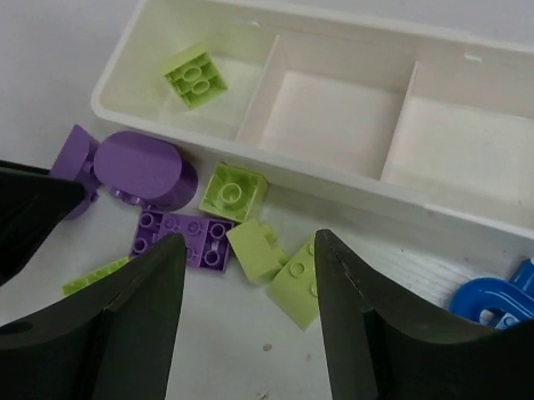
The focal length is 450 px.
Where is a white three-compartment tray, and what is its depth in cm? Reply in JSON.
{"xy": [431, 127], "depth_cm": 28.8}
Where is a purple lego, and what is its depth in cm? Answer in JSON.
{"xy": [142, 168], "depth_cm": 28.7}
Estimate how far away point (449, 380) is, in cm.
4.7
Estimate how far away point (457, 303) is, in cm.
24.3
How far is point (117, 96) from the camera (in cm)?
28.8
